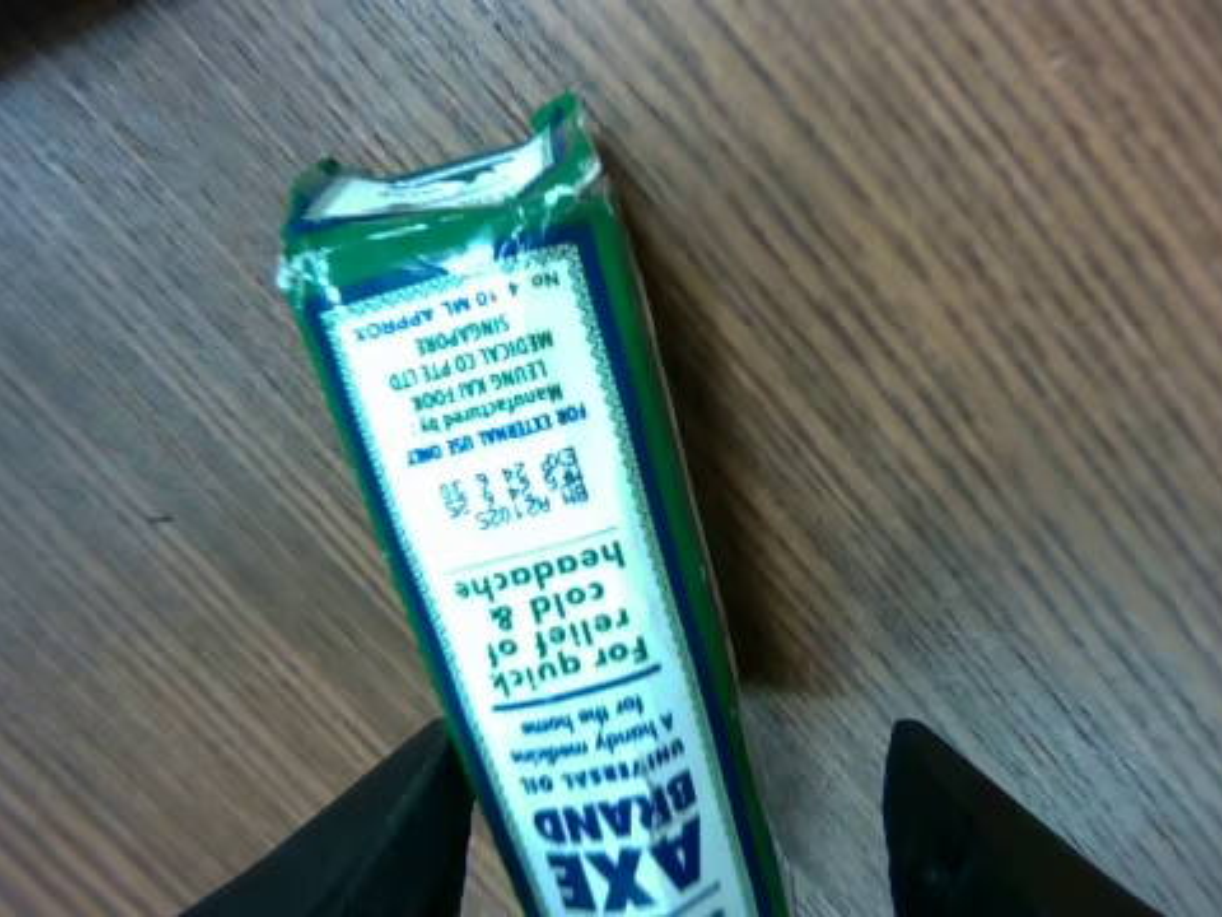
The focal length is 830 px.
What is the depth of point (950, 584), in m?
0.104
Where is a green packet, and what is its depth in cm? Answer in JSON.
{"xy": [459, 268], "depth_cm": 6.8}
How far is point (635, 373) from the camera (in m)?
0.074
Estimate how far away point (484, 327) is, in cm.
7.0
